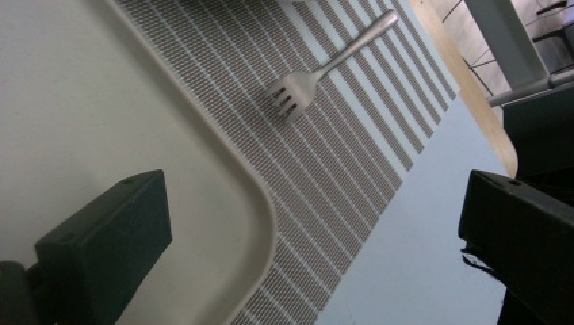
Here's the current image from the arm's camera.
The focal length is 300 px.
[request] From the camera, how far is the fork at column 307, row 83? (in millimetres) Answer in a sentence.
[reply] The z-distance from the camera to the fork at column 307, row 83 is 183 mm.
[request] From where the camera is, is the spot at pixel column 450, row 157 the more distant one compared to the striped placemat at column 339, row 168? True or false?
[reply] true
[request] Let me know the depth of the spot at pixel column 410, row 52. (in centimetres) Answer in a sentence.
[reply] In camera coordinates, the spot at pixel column 410, row 52 has a depth of 26 cm.
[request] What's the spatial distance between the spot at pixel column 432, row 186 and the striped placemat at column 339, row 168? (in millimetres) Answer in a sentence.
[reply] The actual distance between the spot at pixel column 432, row 186 and the striped placemat at column 339, row 168 is close to 101 mm.
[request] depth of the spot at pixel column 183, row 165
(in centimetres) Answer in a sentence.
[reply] The distance from the camera to the spot at pixel column 183, row 165 is 13 cm.
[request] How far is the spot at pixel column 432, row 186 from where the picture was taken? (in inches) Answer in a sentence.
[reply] The distance from the camera to the spot at pixel column 432, row 186 is 9 in.
